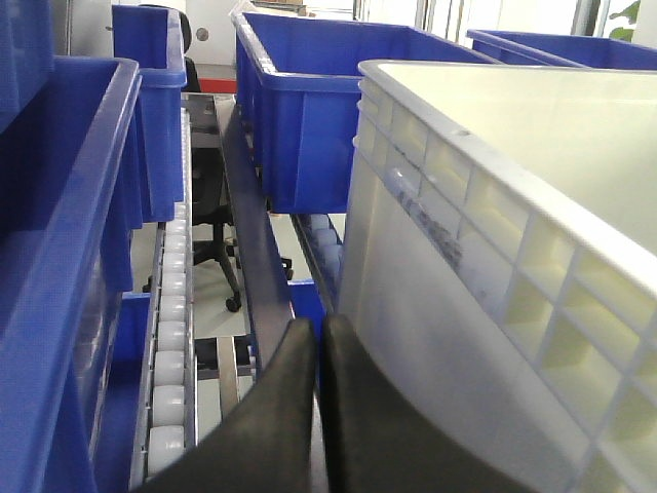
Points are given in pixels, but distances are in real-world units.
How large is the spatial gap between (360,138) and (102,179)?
16.2 cm

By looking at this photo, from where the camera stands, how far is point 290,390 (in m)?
0.09

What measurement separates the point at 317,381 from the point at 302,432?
1.49 inches

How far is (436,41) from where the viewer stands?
2.934 feet

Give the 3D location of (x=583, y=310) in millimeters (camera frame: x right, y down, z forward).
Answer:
(76, 24, 145)

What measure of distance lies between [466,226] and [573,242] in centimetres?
6.2

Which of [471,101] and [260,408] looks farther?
[471,101]

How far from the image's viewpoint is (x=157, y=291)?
1.611 ft

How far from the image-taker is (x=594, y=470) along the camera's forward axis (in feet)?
0.49

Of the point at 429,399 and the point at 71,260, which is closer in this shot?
the point at 71,260

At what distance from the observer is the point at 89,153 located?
28.6cm

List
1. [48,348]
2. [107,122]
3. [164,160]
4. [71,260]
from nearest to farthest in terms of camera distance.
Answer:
1. [48,348]
2. [71,260]
3. [107,122]
4. [164,160]

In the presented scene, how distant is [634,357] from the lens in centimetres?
12.9

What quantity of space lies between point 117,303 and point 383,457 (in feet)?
1.36

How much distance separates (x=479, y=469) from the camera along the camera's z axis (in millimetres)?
64

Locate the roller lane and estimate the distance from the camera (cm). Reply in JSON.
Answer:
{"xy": [168, 349], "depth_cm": 42.1}

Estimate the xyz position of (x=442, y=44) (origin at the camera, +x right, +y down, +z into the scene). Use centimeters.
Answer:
(21.5, -30.9, 87.3)

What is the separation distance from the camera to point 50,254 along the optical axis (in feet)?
0.67
